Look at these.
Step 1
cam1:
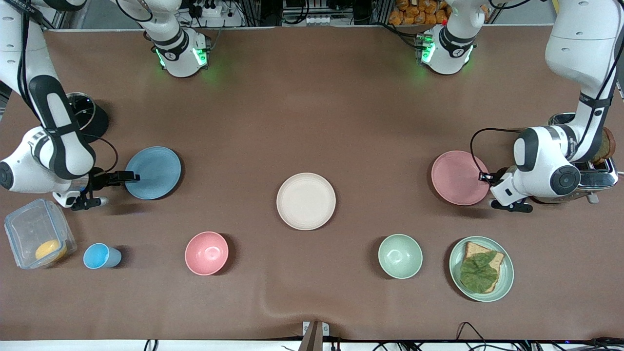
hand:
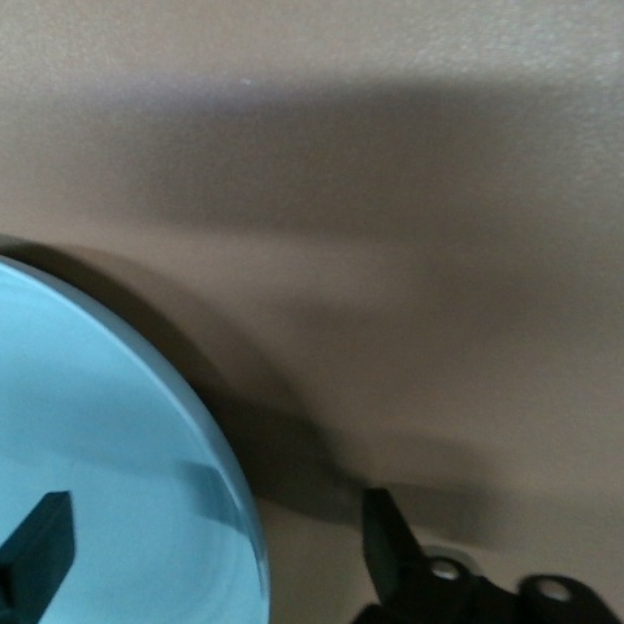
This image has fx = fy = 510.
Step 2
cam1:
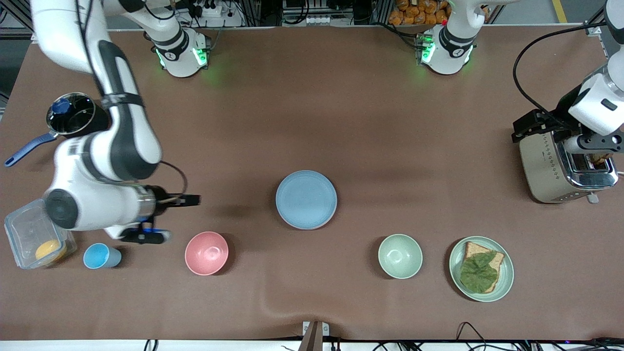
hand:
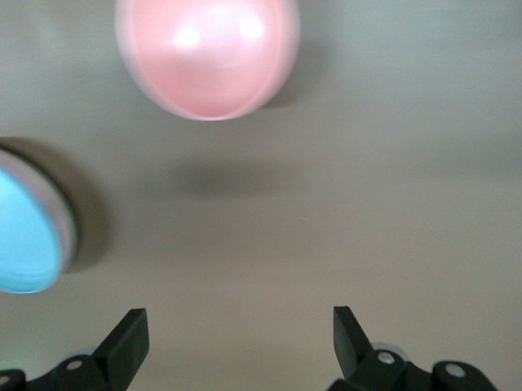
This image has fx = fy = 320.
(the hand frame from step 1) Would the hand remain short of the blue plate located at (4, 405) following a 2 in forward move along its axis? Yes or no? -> No.
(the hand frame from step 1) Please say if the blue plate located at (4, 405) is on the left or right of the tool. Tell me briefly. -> Should be left.
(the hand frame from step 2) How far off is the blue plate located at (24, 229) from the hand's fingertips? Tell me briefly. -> About 14.4 in from the blue plate located at (24, 229).
